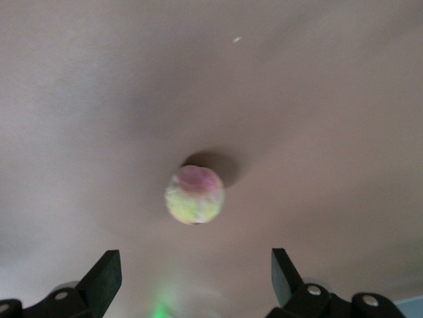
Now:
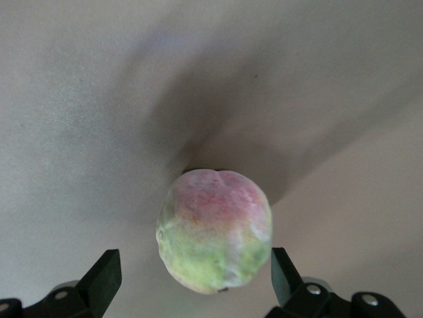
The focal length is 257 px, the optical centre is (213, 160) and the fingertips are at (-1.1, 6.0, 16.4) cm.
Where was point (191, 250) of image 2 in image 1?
[182, 203]
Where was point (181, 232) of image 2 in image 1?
[178, 195]
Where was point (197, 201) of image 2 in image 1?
[187, 182]
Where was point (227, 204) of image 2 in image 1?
[200, 185]
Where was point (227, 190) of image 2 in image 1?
[201, 178]
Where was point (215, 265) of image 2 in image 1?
[193, 211]
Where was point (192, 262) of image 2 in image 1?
[182, 209]
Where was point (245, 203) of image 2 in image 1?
[208, 185]
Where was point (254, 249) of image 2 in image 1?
[211, 206]
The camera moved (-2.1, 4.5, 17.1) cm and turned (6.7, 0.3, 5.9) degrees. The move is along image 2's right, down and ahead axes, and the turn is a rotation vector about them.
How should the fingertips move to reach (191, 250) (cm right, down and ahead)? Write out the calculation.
Same point in image 1: (182, 203)
Lens distortion: small, but there's too little parallax to triangulate reliably
Depth ≈ 16.0 cm
Right of the camera = (x − centre x) × depth ÷ focal length = (191 − 213) × 16.0 ÷ 257 = -1.4 cm
Down from the camera = (y − centre y) × depth ÷ focal length = (250 − 160) × 16.0 ÷ 257 = 5.6 cm
Offset = (right, down, depth) − fingertips = (-1.4, 5.6, 16.0) − (-1.1, 6.0, 16.4) = (-0.3, -0.4, -0.4) cm
Between the fingers? yes
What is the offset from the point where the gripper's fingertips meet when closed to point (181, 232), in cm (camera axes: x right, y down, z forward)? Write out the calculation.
Same point in image 1: (178, 195)
Lens distortion: small
Corrected for the turn = (178, 195) rotated by (-6.7, -0.3, -5.9) degrees = (181, 230)
Shift in y = 230 − 232 = -2 px, too small to triangulate
Depth ≈ 16.3 cm
Right of the camera = (x − centre x) × depth ÷ focal length = (181 − 213) × 16.3 ÷ 257 = -2.0 cm
Down from the camera = (y − centre y) × depth ÷ focal length = (232 − 160) × 16.3 ÷ 257 = 4.6 cm
Offset = (right, down, depth) − fingertips = (-2.0, 4.6, 16.3) − (-1.1, 6.0, 16.4) = (-0.9, -1.4, -0.1) cm
Between the fingers? maybe
